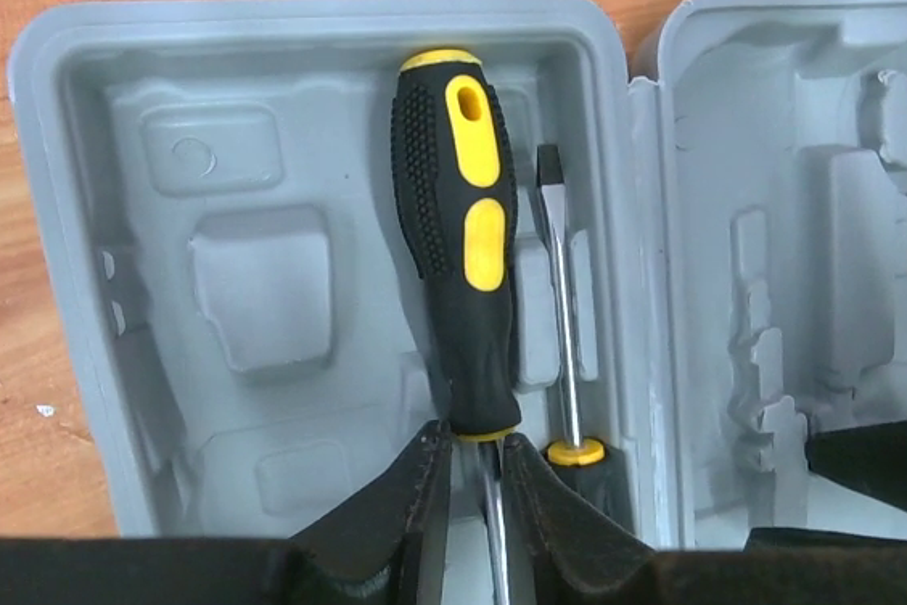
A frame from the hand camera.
Input: The tool case at (774, 181) is where the screwdriver at (452, 148) has to end up. Which way does it move, left or right?
a. left
b. right
Output: b
Input: Will the fingertips go beyond the screwdriver at (452, 148) if the gripper is pushed forward 3 in?
a. No
b. Yes
Output: b
